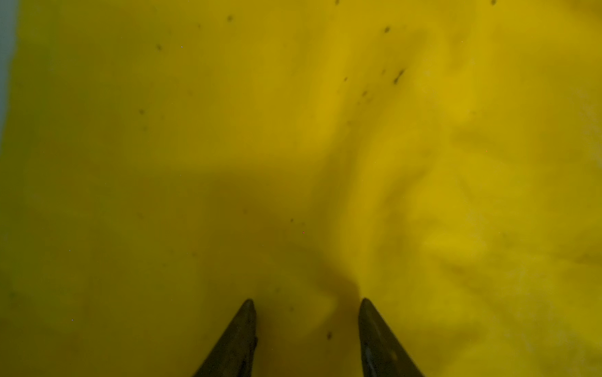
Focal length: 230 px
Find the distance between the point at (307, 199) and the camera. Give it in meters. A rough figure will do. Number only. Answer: 0.10
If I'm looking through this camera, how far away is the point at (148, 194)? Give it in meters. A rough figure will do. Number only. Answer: 0.10
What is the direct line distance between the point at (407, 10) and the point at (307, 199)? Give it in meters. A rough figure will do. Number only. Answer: 0.09
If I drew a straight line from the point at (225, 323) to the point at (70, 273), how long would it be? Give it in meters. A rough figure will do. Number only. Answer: 0.06
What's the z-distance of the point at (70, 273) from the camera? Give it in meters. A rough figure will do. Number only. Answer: 0.09
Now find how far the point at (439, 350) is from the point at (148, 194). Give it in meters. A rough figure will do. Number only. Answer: 0.13
